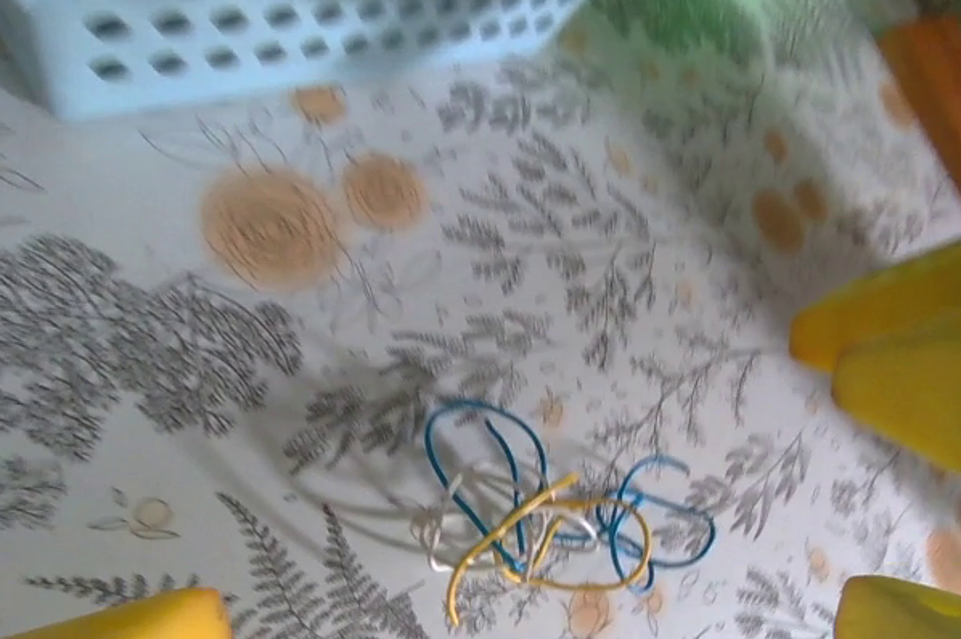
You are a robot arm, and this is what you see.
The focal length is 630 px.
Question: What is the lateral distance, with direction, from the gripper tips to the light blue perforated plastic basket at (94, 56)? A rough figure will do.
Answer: Around 11 centimeters left.

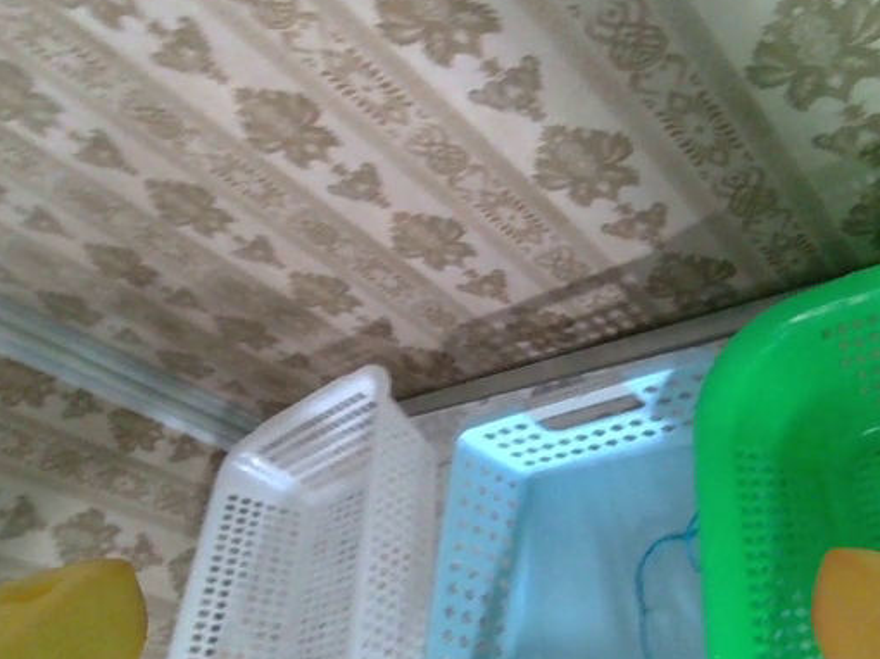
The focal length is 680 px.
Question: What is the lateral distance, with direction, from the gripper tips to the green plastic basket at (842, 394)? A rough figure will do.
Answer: Around 20 centimeters right.

